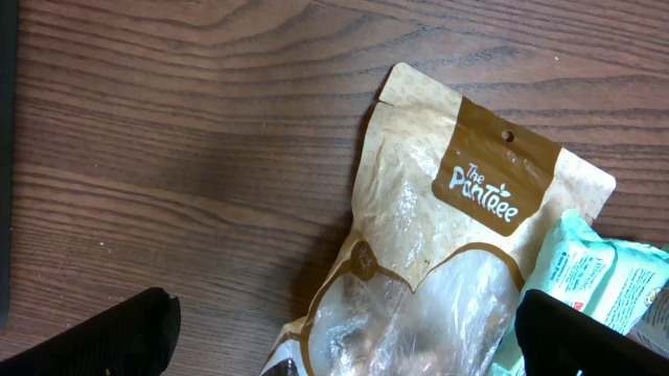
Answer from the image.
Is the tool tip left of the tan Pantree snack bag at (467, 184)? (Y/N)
Y
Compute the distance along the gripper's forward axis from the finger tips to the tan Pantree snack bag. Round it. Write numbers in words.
four inches
